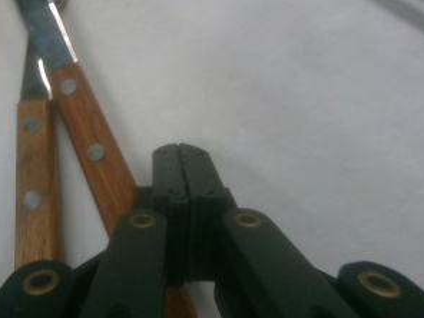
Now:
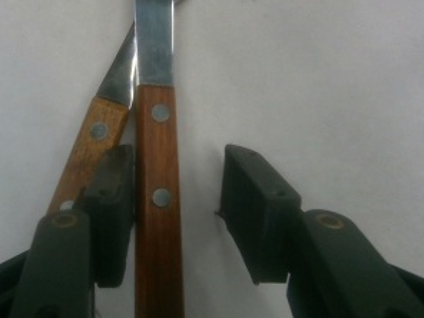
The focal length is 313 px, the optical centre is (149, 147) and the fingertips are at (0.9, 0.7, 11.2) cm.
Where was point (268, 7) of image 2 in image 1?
out of view
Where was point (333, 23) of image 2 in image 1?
out of view
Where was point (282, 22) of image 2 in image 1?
[143, 5]
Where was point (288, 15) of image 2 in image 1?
out of view
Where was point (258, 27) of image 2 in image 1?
[124, 15]
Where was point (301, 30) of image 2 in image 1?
[160, 7]
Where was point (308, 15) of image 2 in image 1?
out of view
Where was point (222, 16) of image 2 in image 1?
[94, 15]
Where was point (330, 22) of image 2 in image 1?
out of view
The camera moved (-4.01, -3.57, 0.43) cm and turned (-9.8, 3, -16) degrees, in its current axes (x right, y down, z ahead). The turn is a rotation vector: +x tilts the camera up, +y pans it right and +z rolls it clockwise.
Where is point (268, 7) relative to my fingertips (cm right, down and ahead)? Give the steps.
Match in image 1: out of view, so can't triangulate
Estimated depth ≈ 12.0 cm
Right of the camera = (x − centre x) × depth / focal length = (268 − 149) × 12.0 / 313 = 4.6 cm
Down from the camera = (y − centre y) × depth / focal length = (7 − 147) × 12.0 / 313 = -5.4 cm
Offset = (right, down, depth) − fingertips = (4.6, -5.4, 12.0) − (0.9, 0.7, 11.2) = (3.7, -6.1, 0.8) cm
Is that point where the fingertips would close? no
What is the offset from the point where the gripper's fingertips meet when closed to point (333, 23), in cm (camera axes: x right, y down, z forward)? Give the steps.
Match in image 1: out of view, so can't triangulate
Estimated depth ≈ 11.9 cm
Right of the camera = (x − centre x) × depth / focal length = (333 − 149) × 11.9 / 313 = 7.0 cm
Down from the camera = (y − centre y) × depth / focal length = (23 − 147) × 11.9 / 313 = -4.7 cm
Offset = (right, down, depth) − fingertips = (7.0, -4.7, 11.9) − (0.9, 0.7, 11.2) = (6.1, -5.4, 0.7) cm
Is that point where the fingertips would close? no
